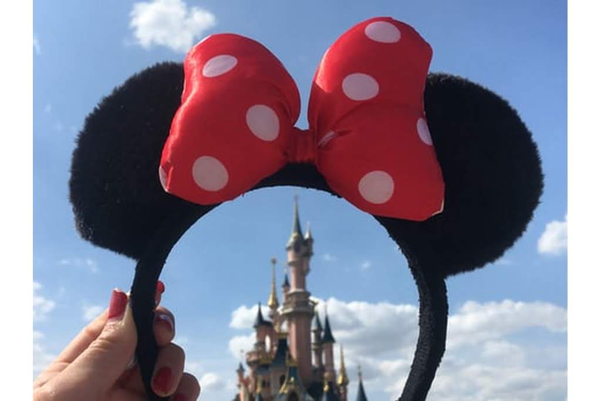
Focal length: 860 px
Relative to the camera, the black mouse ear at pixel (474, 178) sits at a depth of 45.6 cm.
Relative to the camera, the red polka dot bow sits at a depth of 43.7 cm.
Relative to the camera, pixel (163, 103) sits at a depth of 46.0 cm.
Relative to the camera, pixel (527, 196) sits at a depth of 45.8 cm.
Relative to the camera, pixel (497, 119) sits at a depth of 45.9 cm.
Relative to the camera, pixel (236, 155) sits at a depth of 41.9 cm.
